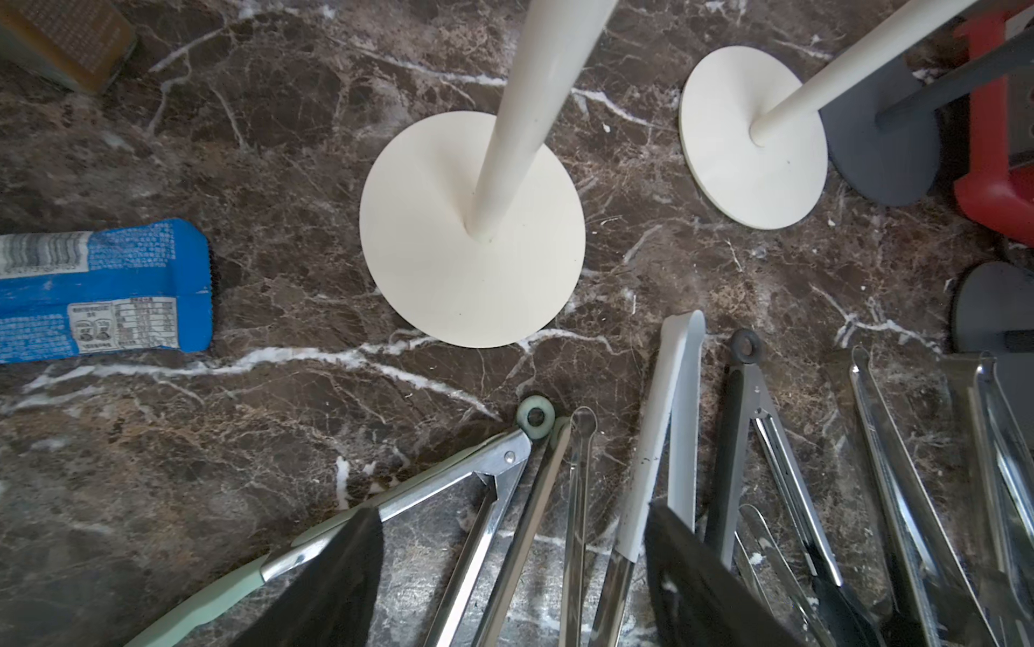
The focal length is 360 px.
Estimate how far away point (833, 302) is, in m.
0.289
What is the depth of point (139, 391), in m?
0.179
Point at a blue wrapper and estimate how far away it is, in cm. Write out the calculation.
Location: (101, 291)
Edge pixels: (100, 231), (107, 352)
Apparent span = sqrt((107 - 100)**2 + (352 - 231)**2) = 121 px
True span ~ 5.4 cm
Depth = focal length * true span / apparent span = 360 * 5.4 / 121 = 16.1 cm
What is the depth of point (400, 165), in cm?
21.6
